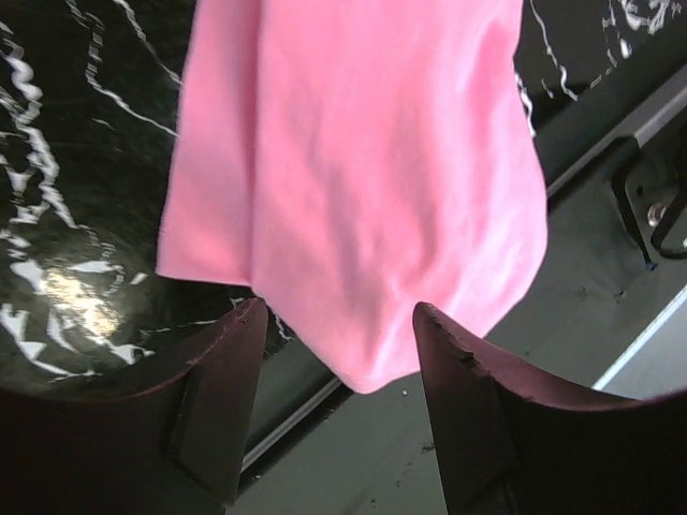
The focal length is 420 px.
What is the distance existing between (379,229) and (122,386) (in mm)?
107

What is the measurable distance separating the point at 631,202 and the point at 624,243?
0.088ft

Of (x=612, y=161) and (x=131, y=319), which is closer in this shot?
(x=131, y=319)

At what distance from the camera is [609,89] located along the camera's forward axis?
0.243 m

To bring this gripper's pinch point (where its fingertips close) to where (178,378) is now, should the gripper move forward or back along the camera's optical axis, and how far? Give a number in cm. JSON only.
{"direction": "back", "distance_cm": 7.0}

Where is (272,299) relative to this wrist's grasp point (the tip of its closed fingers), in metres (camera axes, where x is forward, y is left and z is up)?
(0.024, 0.028, 0.003)

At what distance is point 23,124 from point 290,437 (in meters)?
0.169

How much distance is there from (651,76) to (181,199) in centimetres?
28.4

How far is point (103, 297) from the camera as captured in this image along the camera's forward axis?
16.3 cm

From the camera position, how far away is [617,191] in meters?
0.250

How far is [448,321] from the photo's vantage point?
125mm

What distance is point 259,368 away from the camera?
141 millimetres

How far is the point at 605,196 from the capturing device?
0.823ft

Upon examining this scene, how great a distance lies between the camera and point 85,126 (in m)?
0.152

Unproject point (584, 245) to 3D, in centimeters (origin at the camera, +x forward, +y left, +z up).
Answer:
(24.9, -14.4, 1.0)

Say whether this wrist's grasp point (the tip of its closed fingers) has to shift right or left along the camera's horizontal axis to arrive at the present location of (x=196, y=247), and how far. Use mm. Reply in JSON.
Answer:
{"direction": "left", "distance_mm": 58}

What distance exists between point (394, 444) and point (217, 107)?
184 millimetres

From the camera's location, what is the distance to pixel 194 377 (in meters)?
0.082

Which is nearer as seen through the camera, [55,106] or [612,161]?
[55,106]

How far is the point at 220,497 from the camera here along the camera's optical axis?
100 mm

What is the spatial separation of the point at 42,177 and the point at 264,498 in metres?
0.168

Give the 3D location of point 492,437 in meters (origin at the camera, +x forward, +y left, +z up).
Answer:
(0.078, -0.028, -0.033)

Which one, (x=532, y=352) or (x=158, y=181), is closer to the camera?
(x=158, y=181)

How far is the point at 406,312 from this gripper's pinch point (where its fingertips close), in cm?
3.0

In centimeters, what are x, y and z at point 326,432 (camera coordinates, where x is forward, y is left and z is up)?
(20.6, 0.9, -8.5)
